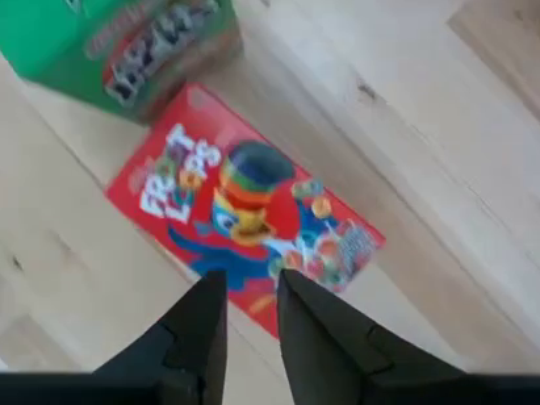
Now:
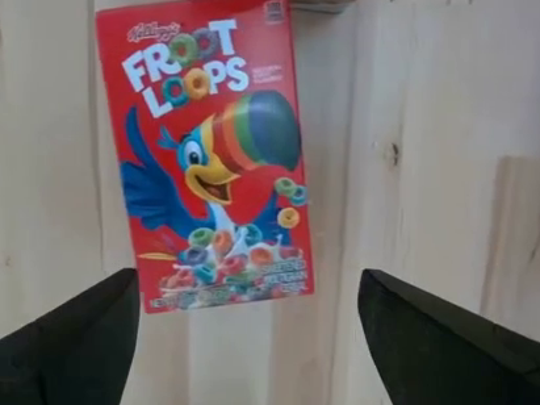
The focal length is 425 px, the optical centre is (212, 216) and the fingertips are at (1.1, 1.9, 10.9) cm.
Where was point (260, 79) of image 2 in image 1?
[225, 142]
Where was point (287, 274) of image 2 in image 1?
[354, 243]
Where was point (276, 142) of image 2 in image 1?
[268, 169]
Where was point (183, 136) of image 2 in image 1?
[210, 216]
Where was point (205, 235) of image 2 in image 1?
[278, 264]
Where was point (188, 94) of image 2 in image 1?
[191, 190]
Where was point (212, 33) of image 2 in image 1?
[172, 143]
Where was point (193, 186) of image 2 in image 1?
[243, 240]
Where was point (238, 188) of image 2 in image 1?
[272, 218]
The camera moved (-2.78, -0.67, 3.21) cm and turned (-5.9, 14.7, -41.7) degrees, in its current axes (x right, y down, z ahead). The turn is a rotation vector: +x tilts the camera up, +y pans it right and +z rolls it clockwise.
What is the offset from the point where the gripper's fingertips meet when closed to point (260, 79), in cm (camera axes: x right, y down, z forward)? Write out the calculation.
Same point in image 1: (225, 142)
Lens distortion: small
With the camera's turn undone = (225, 142) rotated by (5.9, -14.7, 41.7) degrees = (187, 89)
Shift in x = 187 - 260 = -73 px
Pixels from centre = 187 - 212 = -25 px
Depth = (focal length * move right - pixels from centre * move ahead) / shift = (425 * (-2.78) - (-25) * 3.21) / (-73) = (-1181.5 - (-80.25)) / (-73) = -1101.25 / (-73) = 15.1 cm
Right of the camera = (x - centre x) * depth / focal length = (260 - 212) * 15.1 / 425 = 1.7 cm
Down from the camera = (y - centre y) * depth / focal length = (79 - 216) * 15.1 / 425 = -4.9 cm
From the fingertips = (right, down, depth) - fingertips = (1.7, -4.9, 15.1) - (1.1, 1.9, 10.9) = (0.6, -6.8, 4.2) cm
Is that point where the fingertips would close? no
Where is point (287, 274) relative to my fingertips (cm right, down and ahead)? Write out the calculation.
Same point in image 1: (354, 243)
Lens distortion: small
With the camera's turn undone = (354, 243) rotated by (5.9, -14.7, 41.7) degrees = (213, 249)
Shift in x = 213 - 287 = -74 px
Pixels from centre = 213 - 212 = 1 px
Depth = (focal length * move right - pixels from centre * move ahead) / shift = (425 * (-2.78) - 1 * 3.21) / (-74) = (-1181.5 - 3.21) / (-74) = -1184.71 / (-74) = 16.0 cm
Right of the camera = (x - centre x) * depth / focal length = (287 - 212) * 16.0 / 425 = 2.8 cm
Down from the camera = (y - centre y) * depth / focal length = (274 - 216) * 16.0 / 425 = 2.2 cm
From the fingertips = (right, down, depth) - fingertips = (2.8, 2.2, 16.0) - (1.1, 1.9, 10.9) = (1.7, 0.3, 5.1) cm
Is that point where the fingertips would close? no
